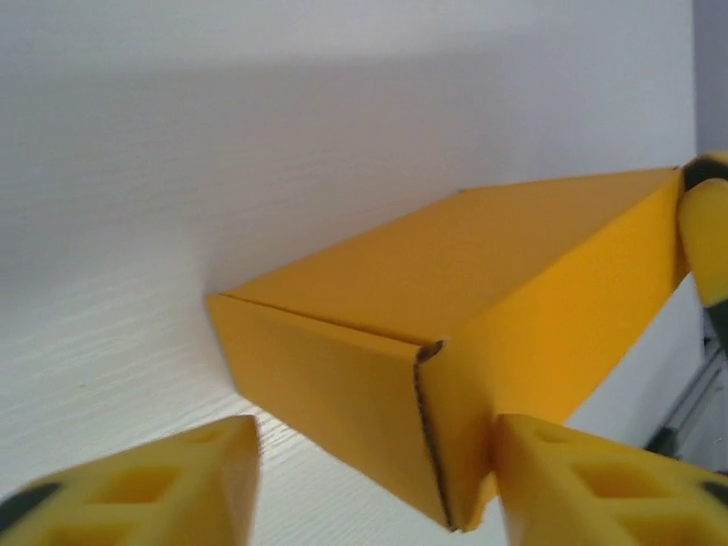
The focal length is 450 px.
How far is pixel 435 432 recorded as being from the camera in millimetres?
82

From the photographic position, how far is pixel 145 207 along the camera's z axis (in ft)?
0.457

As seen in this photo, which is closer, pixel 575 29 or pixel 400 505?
pixel 400 505

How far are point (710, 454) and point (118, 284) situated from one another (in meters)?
0.684

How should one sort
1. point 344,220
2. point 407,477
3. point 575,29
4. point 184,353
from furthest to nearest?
point 575,29 → point 344,220 → point 184,353 → point 407,477

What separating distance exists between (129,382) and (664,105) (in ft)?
1.660

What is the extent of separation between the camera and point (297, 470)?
18.0cm

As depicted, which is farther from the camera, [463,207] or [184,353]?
[463,207]

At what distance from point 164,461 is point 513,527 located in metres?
0.066

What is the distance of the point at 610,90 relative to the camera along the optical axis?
0.348 metres

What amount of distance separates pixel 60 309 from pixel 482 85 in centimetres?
22.5

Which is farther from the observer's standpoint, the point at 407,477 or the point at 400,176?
the point at 400,176

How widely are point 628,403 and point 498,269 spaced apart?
36.4cm

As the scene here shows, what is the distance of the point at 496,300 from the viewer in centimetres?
9.1

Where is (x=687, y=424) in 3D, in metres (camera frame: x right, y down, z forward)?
(0.350, 0.162, 0.472)

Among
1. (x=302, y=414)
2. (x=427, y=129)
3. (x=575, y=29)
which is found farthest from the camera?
(x=575, y=29)

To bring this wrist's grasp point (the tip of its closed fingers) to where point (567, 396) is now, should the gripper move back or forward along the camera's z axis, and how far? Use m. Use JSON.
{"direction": "forward", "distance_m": 0.023}

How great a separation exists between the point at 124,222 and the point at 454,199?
147 millimetres

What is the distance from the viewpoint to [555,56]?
0.293 metres

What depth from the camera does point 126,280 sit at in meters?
0.137

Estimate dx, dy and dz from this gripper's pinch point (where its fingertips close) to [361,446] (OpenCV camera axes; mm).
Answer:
(-2, 6, 11)

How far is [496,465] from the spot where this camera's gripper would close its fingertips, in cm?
2.8

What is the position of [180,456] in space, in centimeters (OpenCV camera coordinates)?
(-3.0, 3.0, 7.3)

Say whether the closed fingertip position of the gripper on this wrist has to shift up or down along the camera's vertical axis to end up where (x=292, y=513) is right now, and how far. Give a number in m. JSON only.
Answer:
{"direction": "down", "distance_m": 0.063}

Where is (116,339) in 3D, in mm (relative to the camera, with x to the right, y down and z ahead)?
(-75, 20, 136)

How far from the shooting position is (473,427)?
0.291 ft

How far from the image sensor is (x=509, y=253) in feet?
0.392
